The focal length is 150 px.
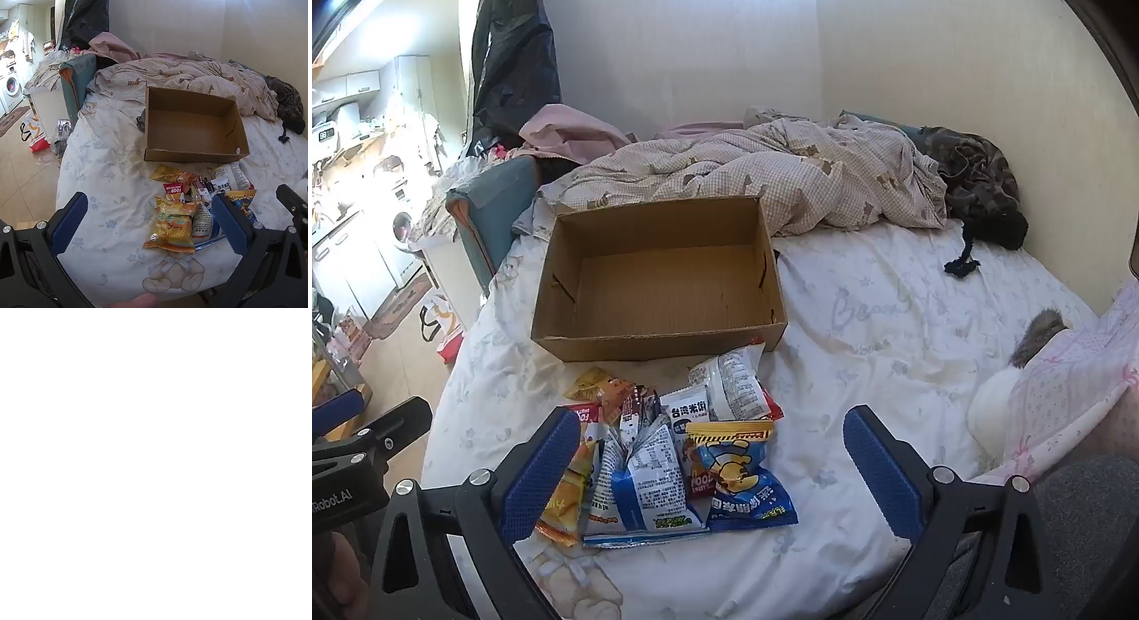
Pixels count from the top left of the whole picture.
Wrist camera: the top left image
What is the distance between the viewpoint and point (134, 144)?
1.404ft

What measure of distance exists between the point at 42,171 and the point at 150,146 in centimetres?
92.1

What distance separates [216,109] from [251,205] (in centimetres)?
31.7

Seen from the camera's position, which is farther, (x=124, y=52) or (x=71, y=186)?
(x=124, y=52)

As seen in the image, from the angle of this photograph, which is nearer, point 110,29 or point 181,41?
point 110,29

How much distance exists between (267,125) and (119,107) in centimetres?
77.7

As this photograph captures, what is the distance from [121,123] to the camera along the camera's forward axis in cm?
50.6

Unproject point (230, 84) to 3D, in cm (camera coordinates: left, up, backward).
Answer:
(-36.4, 32.5, -56.3)

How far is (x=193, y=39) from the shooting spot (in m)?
1.318

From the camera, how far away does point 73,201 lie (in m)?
0.086

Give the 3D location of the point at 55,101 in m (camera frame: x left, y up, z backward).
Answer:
(0.596, 0.319, -0.700)

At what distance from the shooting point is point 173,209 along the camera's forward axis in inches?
9.37

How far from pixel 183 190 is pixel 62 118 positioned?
894 mm

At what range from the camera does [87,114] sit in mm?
539

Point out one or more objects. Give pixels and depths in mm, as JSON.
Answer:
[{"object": "empty brown cardboard box", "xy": [193, 125], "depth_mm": 452}, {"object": "orange packet", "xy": [173, 225], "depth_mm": 222}]

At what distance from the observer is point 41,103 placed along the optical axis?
0.683m

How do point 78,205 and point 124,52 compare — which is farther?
point 124,52

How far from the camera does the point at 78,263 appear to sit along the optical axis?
18.4cm
